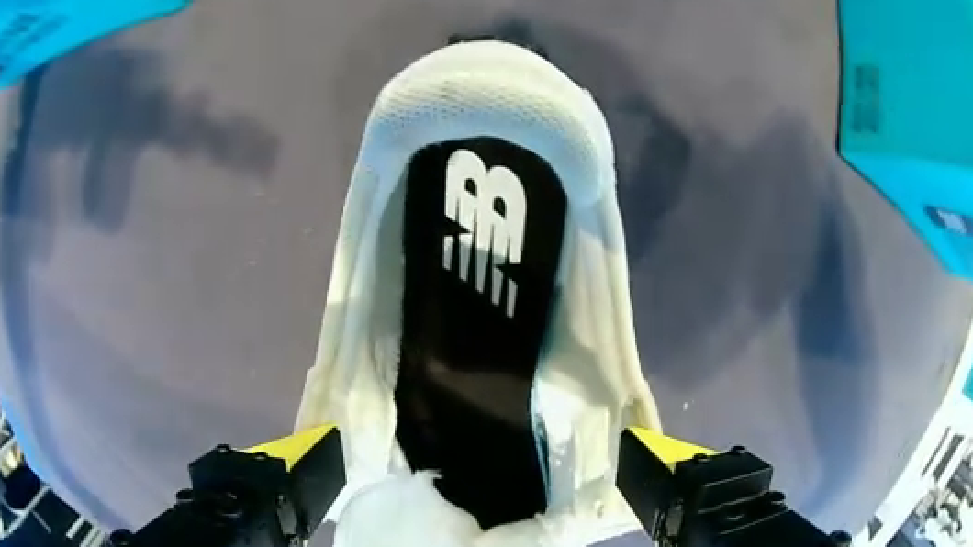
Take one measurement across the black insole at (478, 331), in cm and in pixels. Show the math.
True size ≈ 5.5 cm
Opposite edges: (403, 327), (544, 336)
Apparent size = √((544 − 403)² + (336 − 327)²) = 141 px
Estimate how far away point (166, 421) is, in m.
0.207
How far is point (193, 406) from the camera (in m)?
0.203
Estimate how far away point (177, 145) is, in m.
0.153
